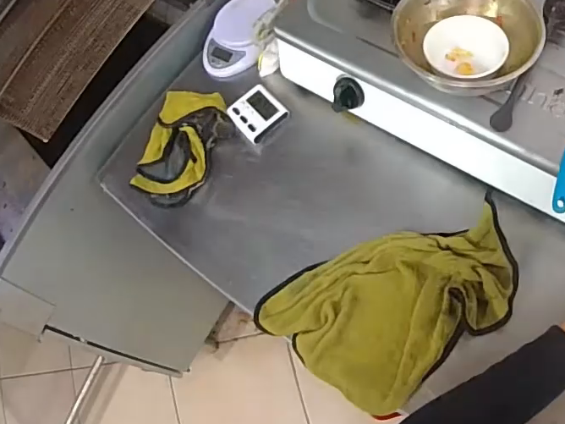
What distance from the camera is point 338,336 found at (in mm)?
588

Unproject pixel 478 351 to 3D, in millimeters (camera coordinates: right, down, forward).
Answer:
(212, 163, 548)

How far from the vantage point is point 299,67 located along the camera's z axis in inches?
27.54

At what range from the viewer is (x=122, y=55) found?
0.931 meters

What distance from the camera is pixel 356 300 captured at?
0.598m

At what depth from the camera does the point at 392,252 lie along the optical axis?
0.599 meters

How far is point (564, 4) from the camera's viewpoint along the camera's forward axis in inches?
20.89

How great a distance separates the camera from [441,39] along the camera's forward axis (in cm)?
57.7

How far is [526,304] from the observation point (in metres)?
0.575

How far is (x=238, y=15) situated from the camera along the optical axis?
0.786 metres
